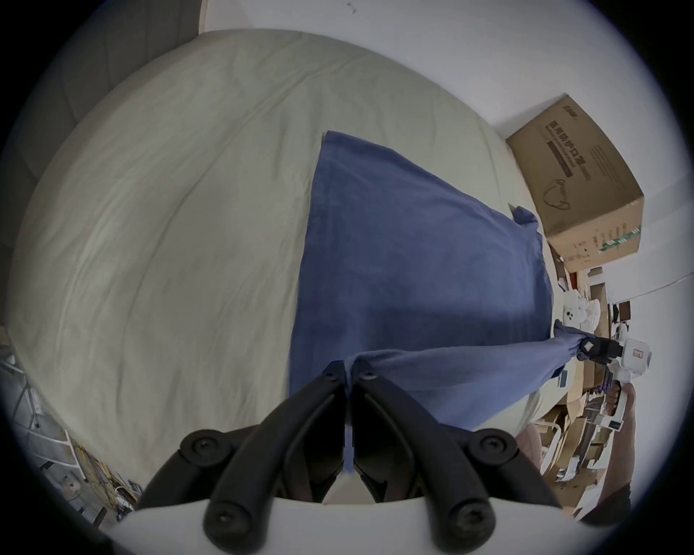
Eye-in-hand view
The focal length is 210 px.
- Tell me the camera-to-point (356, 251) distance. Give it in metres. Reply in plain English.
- Point (356, 251) is at a depth of 0.204 metres.
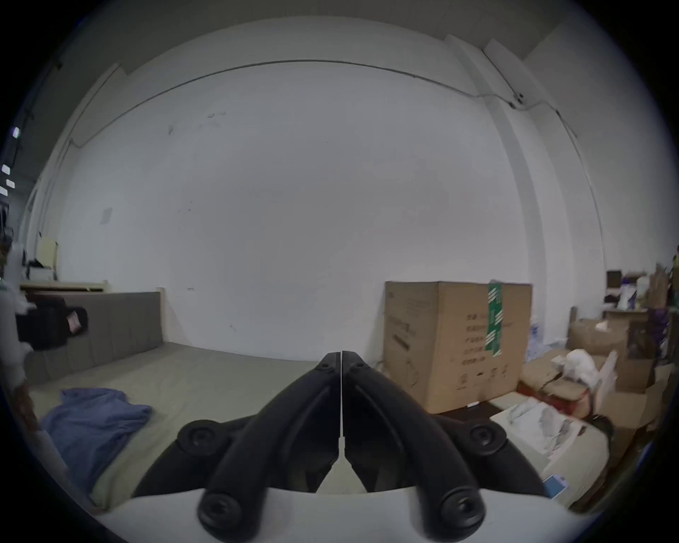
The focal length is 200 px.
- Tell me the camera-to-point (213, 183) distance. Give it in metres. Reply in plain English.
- Point (213, 183) is at a depth of 1.151 metres.
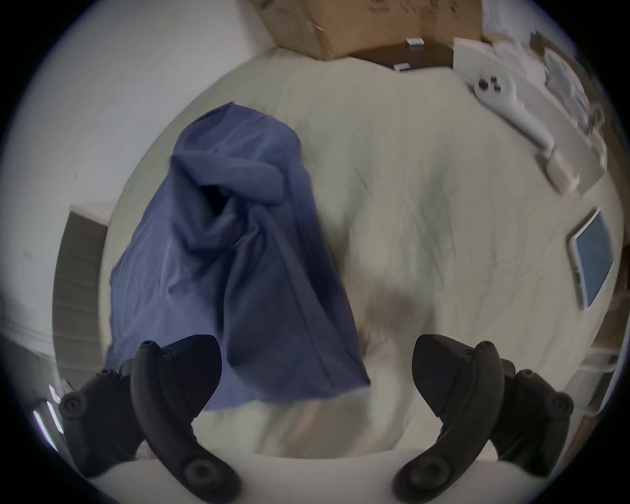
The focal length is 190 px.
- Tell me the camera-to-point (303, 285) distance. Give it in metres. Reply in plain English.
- Point (303, 285) is at a depth of 0.119 metres.
